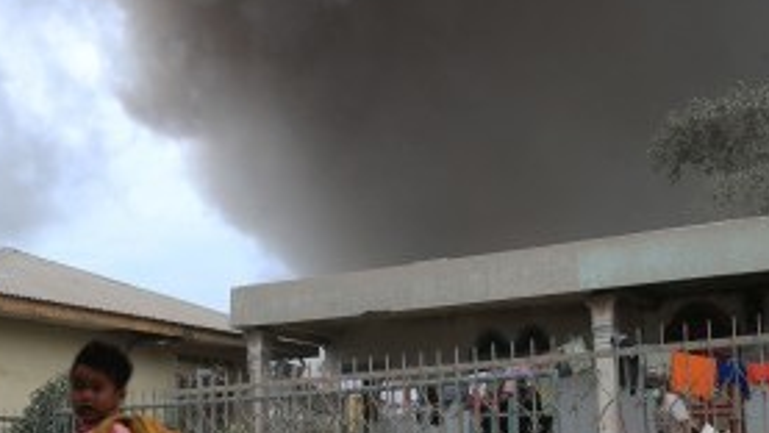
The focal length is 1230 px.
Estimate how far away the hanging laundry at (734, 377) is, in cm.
814.8
